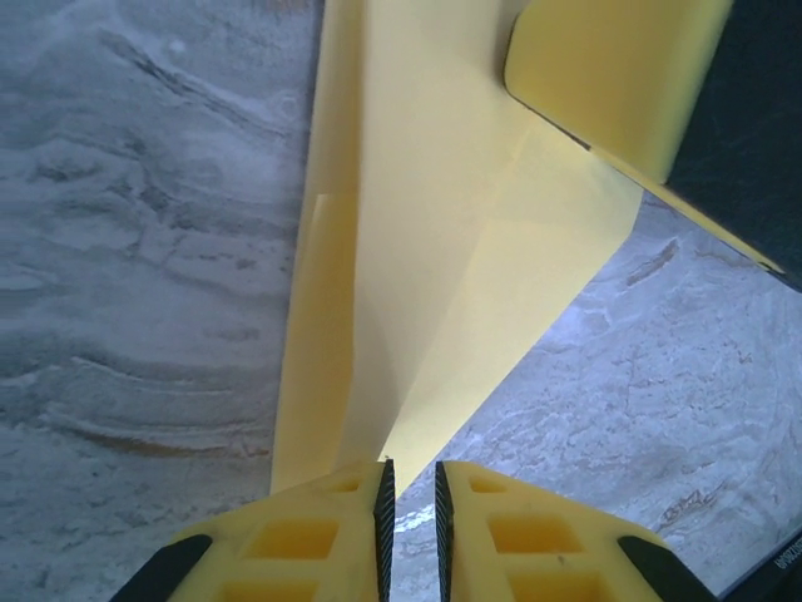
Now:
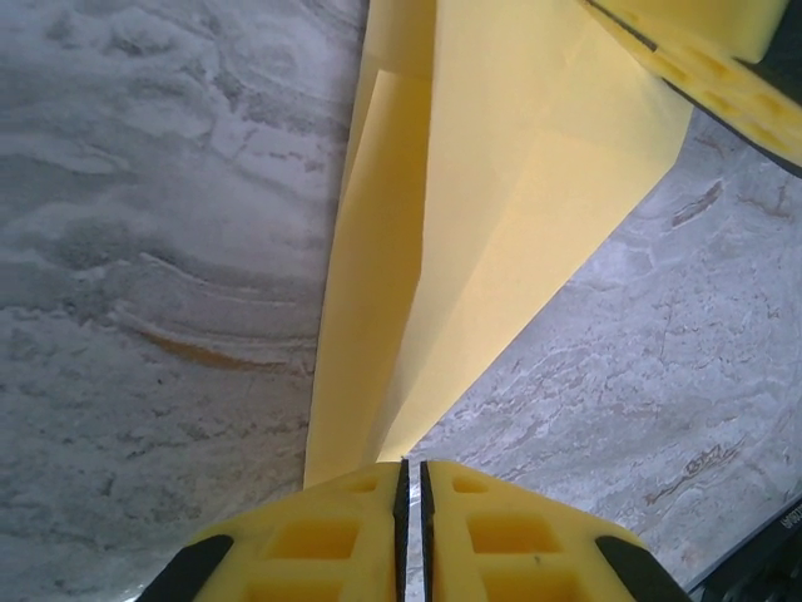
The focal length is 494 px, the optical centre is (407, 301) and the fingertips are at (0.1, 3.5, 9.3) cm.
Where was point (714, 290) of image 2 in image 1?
[679, 342]
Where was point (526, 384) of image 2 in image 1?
[482, 448]
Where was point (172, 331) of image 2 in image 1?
[106, 427]
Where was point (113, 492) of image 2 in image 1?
[48, 583]
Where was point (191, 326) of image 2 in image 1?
[125, 421]
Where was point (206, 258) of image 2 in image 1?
[138, 357]
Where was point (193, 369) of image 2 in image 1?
[130, 460]
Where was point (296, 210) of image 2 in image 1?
[229, 305]
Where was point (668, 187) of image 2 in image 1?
[620, 250]
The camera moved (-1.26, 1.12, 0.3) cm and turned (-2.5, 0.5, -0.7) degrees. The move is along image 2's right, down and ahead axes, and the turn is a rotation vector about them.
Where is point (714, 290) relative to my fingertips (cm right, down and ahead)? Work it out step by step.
Match in image 1: (679, 342)
Lens distortion: small
With the camera's turn undone = (679, 342) rotated by (2.5, -0.5, 0.7) degrees = (672, 323)
Disparity in x = 672 - 714 = -42 px
Pixels from centre = 672 - 407 = 265 px
Depth = (focal length × move right - pixels from centre × move ahead) / disparity = (494 × (-1.26) - 265 × 0.3) / (-42) = (-622.44 - 79.5) / (-42) = -701.94 / (-42) = 16.7 cm
Right of the camera = (x - centre x) × depth / focal length = (714 - 407) × 16.7 / 494 = 10.4 cm
Down from the camera = (y - centre y) × depth / focal length = (290 - 301) × 16.7 / 494 = -0.4 cm
From the fingertips = (right, down, depth) - fingertips = (10.4, -0.4, 16.7) - (0.1, 3.5, 9.3) = (10.3, -3.9, 7.4) cm
Is that point where the fingertips would close? no
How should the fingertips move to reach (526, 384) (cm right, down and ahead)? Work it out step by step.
Match in image 1: (482, 448)
Lens distortion: small
With the camera's turn undone = (482, 448) rotated by (2.5, -0.5, 0.7) degrees = (475, 426)
Disparity in x = 475 - 526 = -51 px
Pixels from centre = 475 - 407 = 68 px
Depth = (focal length × move right - pixels from centre × move ahead) / disparity = (494 × (-1.26) - 68 × 0.3) / (-51) = (-622.44 - 20.4) / (-51) = -642.84 / (-51) = 12.6 cm
Right of the camera = (x - centre x) × depth / focal length = (526 - 407) × 12.6 / 494 = 3.0 cm
Down from the camera = (y - centre y) × depth / focal length = (384 - 301) × 12.6 / 494 = 2.1 cm
From the fingertips = (right, down, depth) - fingertips = (3.0, 2.1, 12.6) - (0.1, 3.5, 9.3) = (2.9, -1.4, 3.3) cm
Is that point where the fingertips would close? no
